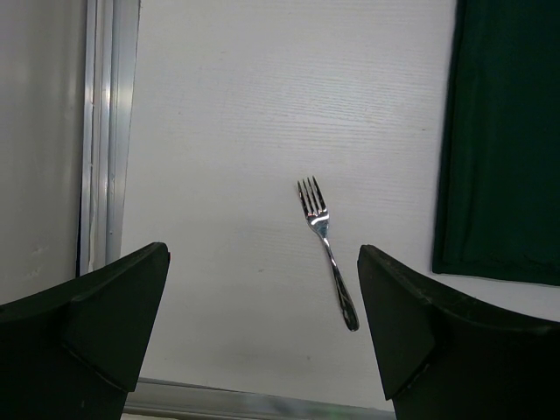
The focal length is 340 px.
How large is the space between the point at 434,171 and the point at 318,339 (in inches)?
8.21

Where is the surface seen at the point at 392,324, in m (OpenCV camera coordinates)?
(0.036, 0.034, 0.105)

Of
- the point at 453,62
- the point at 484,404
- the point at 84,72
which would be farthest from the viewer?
the point at 84,72

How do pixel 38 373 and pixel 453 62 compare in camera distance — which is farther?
pixel 453 62

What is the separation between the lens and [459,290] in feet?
1.132

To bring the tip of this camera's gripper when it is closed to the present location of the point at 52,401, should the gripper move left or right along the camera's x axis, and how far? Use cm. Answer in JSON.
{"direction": "left", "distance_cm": 4.4}

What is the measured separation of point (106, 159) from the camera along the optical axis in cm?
39.1

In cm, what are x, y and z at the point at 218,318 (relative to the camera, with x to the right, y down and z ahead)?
(-5.9, 11.3, 36.6)

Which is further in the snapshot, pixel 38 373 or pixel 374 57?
pixel 374 57

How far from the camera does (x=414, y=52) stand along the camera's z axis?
0.339 m

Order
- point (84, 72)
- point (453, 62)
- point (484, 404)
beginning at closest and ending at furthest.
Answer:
point (484, 404) < point (453, 62) < point (84, 72)

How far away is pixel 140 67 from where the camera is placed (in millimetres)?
361

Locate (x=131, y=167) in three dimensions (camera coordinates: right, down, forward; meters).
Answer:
(-0.152, -0.049, 0.367)

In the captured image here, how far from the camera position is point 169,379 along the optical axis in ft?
1.222

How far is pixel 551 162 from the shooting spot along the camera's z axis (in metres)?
0.328

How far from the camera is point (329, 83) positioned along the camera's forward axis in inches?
13.65

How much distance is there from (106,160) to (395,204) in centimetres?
32.2

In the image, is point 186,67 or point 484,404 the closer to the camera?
point 484,404

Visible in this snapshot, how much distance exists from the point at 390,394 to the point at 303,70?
0.315 meters

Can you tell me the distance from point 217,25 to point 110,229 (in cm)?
25.2

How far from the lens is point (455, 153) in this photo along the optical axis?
0.331m

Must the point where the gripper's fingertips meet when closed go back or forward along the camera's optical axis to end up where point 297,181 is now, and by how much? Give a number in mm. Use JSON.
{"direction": "forward", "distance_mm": 204}

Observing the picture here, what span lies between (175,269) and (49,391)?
299mm

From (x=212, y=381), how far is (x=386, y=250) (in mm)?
232

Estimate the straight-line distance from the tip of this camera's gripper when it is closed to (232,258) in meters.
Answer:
0.218

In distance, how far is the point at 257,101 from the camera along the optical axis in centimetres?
35.3

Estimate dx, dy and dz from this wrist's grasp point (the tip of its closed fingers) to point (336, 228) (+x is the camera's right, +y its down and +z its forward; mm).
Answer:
(70, -1, 203)
